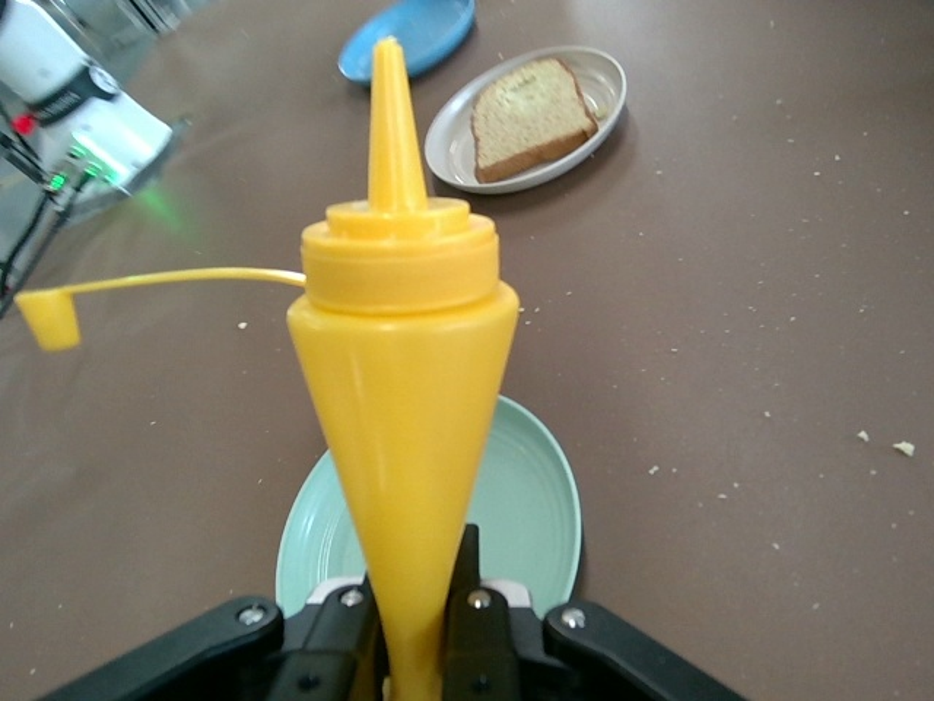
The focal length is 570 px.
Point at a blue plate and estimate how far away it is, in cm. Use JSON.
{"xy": [429, 28], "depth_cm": 74.8}
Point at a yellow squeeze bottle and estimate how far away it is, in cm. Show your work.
Pixel: (403, 317)
Edge pixels: (297, 350), (496, 390)
Span in pixels = √((496 − 297)² + (390 − 350)²) = 203 px
Physical span ≈ 3.8 cm
Depth = focal length × physical span ÷ span in pixels = 570 × 3.8 ÷ 203 = 10.7 cm
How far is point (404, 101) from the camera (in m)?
0.099
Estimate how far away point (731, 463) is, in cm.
31.1
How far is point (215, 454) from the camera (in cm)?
47.7
